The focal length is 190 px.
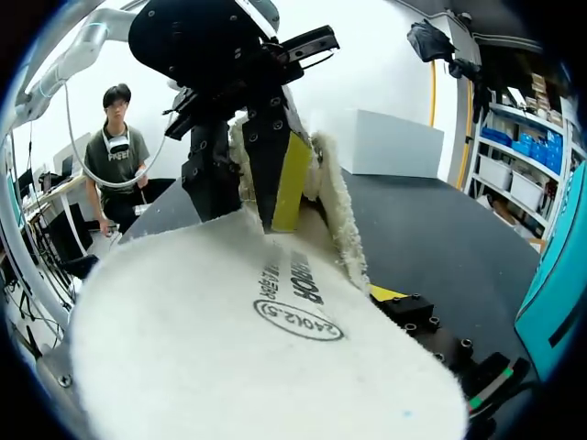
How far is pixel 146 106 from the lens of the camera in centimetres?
105.8

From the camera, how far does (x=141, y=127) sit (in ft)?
3.725

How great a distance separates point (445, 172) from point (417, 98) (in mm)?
882

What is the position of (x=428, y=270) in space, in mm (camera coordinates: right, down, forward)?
(124, 49, 144)

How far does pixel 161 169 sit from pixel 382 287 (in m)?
1.834

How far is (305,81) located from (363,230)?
151.2 centimetres

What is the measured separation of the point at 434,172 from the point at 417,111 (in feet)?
5.269

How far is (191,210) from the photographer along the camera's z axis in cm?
23.9

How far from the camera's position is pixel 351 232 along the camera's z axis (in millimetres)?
98

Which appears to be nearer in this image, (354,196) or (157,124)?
(354,196)

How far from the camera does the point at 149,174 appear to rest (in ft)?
4.527

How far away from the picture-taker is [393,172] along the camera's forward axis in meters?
0.407

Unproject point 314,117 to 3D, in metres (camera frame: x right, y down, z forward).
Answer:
(0.068, -0.354, 0.621)

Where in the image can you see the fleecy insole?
(276,321)

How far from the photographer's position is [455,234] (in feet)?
0.640

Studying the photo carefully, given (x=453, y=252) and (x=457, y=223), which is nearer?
(x=453, y=252)

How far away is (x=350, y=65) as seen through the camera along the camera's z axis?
120.0cm

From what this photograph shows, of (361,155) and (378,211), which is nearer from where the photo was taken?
(378,211)
